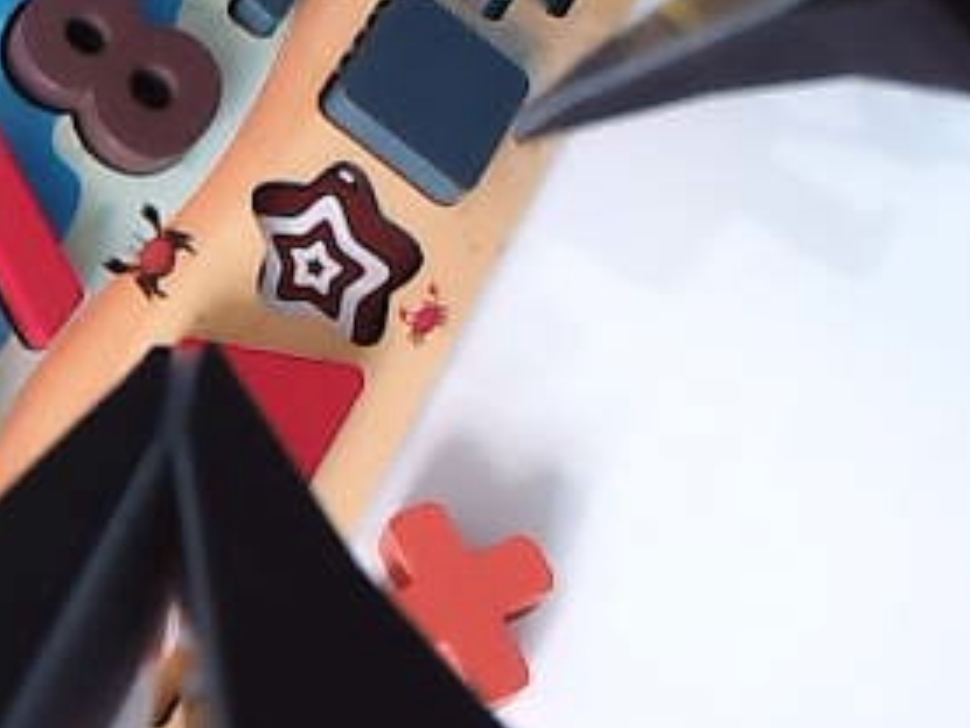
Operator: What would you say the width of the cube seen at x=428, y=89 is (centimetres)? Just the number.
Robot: 3.7
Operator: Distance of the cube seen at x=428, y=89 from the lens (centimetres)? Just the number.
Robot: 32.8
